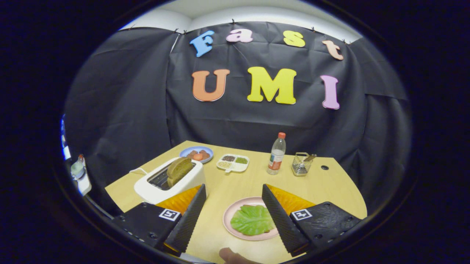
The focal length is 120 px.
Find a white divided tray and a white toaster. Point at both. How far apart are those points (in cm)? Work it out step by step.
White divided tray: pixel (232, 166), depth: about 57.3 cm
White toaster: pixel (152, 188), depth: about 18.7 cm
Difference in the image plane: about 17.3 cm
Depth difference = 57.3 - 18.7 = 38.6 cm
Total distance = sqrt(difference in the image plane^2 + depth difference^2) = sqrt(17.3^2 + 38.6^2) = 42.3 cm
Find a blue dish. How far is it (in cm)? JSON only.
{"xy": [199, 147], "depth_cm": 73.2}
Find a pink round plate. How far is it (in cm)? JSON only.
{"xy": [252, 201], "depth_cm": 33.7}
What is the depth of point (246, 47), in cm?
69.2
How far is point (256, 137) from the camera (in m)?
0.890
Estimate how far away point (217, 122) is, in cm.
90.8
